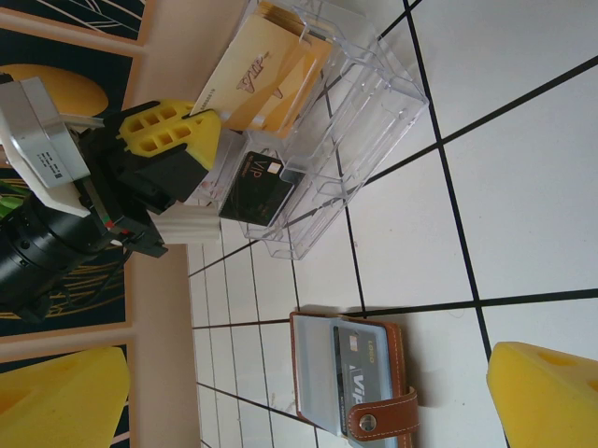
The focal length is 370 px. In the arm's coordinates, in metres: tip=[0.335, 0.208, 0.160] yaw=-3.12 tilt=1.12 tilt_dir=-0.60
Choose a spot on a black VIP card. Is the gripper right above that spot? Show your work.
Black VIP card: at (262, 187)
Spot straight below the gripper: (581, 312)
Offset right in the image ≈ -0.210 m
Offset up in the image ≈ 0.091 m
Image right, in the arm's axes = (cos(yaw), sin(yaw)) = (cos(-3.12), sin(-3.12)) = (-1.000, -0.022)
Image up, in the arm's axes = (-sin(yaw), cos(yaw)) = (0.022, -1.000)
Move = offset right * image right + offset up * image up = -0.210 * (-1.000, -0.022) + 0.091 * (0.022, -1.000) = (0.212, -0.086) m
New position = tip + move = (0.335, 0.208) + (0.212, -0.086) = (0.547, 0.122) m
Distance to move = sqrt(0.212^2 + (-0.086)^2) = 0.229 m
Lined up (within 0.02 m)? 0.229 >= 0.02, so no
